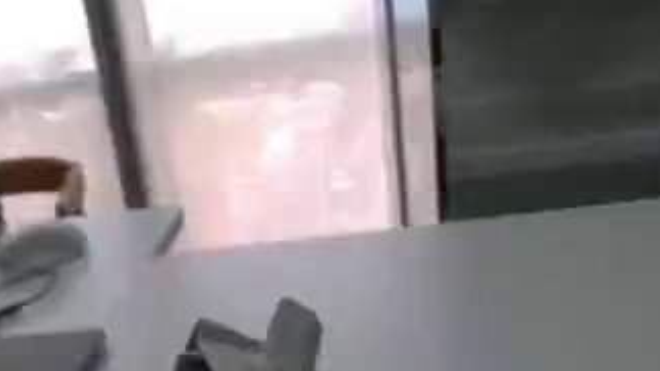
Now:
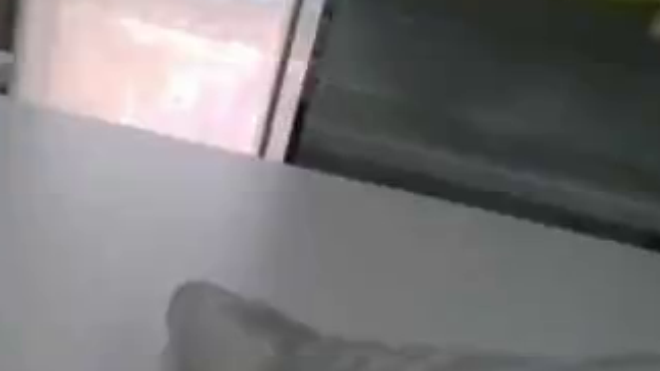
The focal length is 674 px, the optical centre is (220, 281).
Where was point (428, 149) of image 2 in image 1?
[581, 137]
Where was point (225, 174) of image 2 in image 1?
[424, 256]
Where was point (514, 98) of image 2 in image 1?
[647, 48]
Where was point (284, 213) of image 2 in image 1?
[500, 278]
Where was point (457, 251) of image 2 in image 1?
out of view
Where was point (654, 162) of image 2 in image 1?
out of view
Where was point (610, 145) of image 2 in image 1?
out of view
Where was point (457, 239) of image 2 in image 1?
out of view
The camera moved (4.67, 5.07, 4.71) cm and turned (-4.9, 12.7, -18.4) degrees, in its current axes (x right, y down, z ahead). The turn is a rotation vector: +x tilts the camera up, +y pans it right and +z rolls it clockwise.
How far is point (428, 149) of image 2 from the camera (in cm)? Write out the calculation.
Match in image 1: (581, 137)
Lens distortion: small
Without the rotation = (581, 137) rotated by (4.9, -12.7, 18.4) degrees = (445, 183)
Shift in y = 183 - 149 = 34 px
Pixels from centre = 183 - 281 = -98 px
Depth = (focal length × move down - pixels from centre × move ahead) / shift = (674 × 5.07 - (-98) × 4.71) / 34 = (3417.18 - (-461.58)) / 34 = 3878.76 / 34 = 114.1 cm
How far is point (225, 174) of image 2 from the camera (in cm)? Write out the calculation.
Match in image 1: (424, 256)
Lens distortion: small
Without the rotation = (424, 256) rotated by (4.9, -12.7, 18.4) degrees = (278, 241)
Shift in y = 241 - 174 = 67 px
Pixels from centre = 241 - 281 = -40 px
Depth = (focal length × move down - pixels from centre × move ahead) / shift = (674 × 5.07 - (-40) × 4.71) / 67 = (3417.18 - (-188.4)) / 67 = 3605.58 / 67 = 53.8 cm
